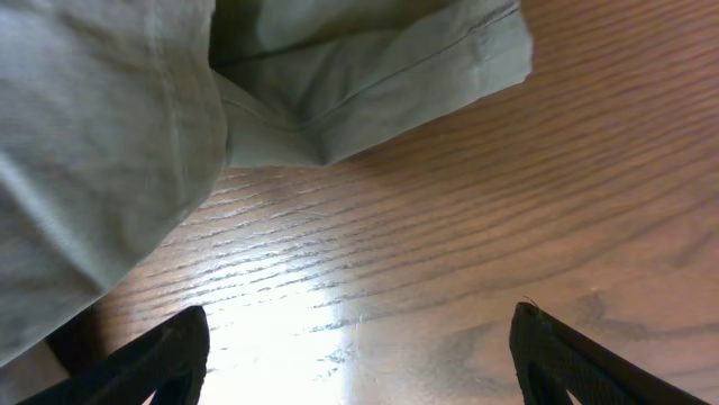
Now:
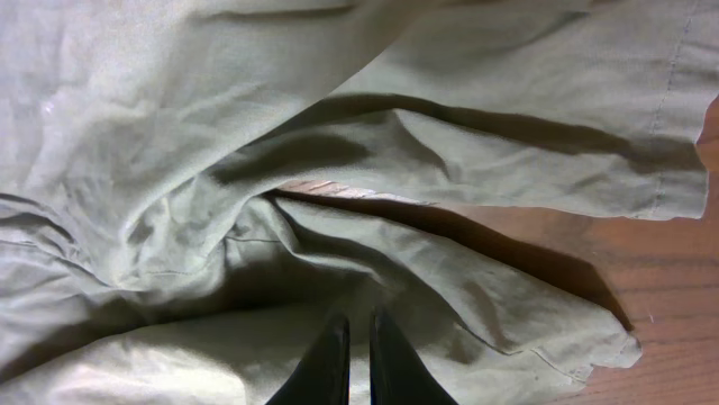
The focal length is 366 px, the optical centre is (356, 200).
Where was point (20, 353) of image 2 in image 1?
out of view
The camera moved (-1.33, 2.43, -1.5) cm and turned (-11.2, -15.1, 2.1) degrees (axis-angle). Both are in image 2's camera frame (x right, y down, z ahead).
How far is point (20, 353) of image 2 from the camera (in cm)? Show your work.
In image 1: out of view, so can't triangulate
Depth ≈ 28.5 cm
